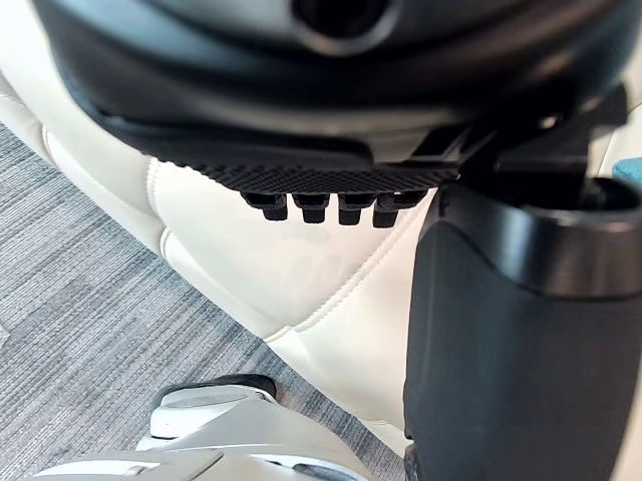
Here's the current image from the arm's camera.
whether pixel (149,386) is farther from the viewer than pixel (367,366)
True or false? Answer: True.
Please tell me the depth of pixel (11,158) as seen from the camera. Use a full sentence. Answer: From the viewpoint of this photo, pixel (11,158) is 19.7 inches away.
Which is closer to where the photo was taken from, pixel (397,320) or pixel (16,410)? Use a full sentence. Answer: Of pixel (397,320) and pixel (16,410), the lower depth value goes to pixel (397,320).
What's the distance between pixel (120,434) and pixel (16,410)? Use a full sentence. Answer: Measured in 3D, the distance from pixel (120,434) to pixel (16,410) is 5.9 inches.
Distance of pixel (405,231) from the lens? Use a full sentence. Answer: In this image, the depth of pixel (405,231) is roughly 9.8 inches.
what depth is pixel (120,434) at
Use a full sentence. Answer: The range from the camera to pixel (120,434) is 18.3 inches.
